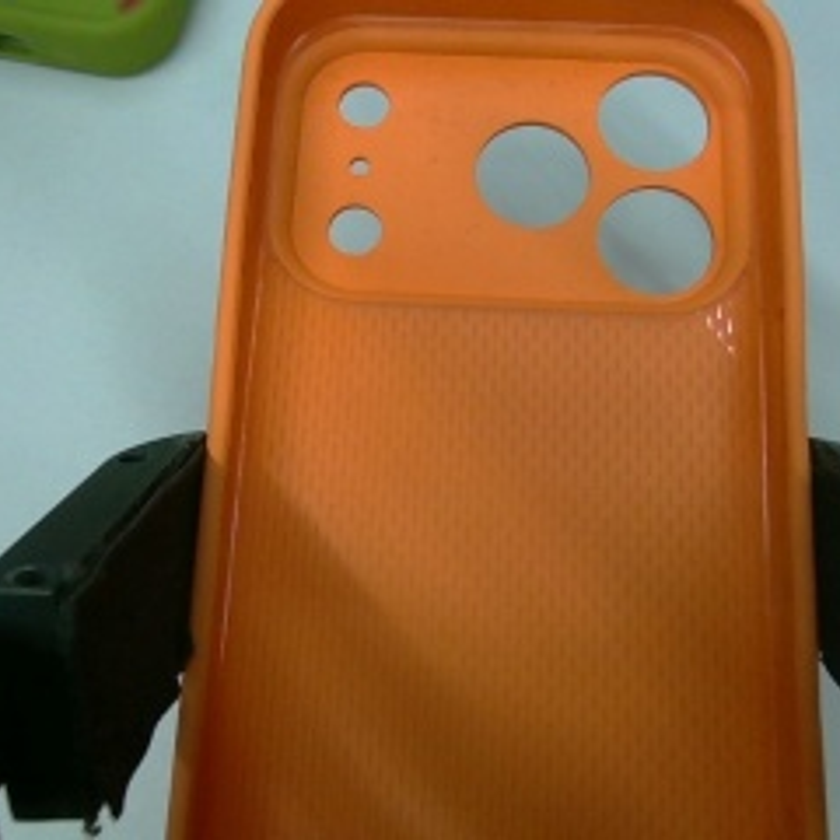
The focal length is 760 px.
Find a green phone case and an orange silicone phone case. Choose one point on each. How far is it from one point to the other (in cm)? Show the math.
Green phone case: at (96, 36), depth: about 17.4 cm
Orange silicone phone case: at (502, 659), depth: about 8.6 cm
Gap in the image plane: about 14.3 cm
Depth gap = 17.4 - 8.6 = 8.8 cm
Straight-line distance = sqrt(gap in the image plane^2 + depth gap^2) = sqrt(14.3^2 + 8.8^2) = 16.8 cm
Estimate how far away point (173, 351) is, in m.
0.16
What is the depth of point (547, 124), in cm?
10.0
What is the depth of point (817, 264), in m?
0.17
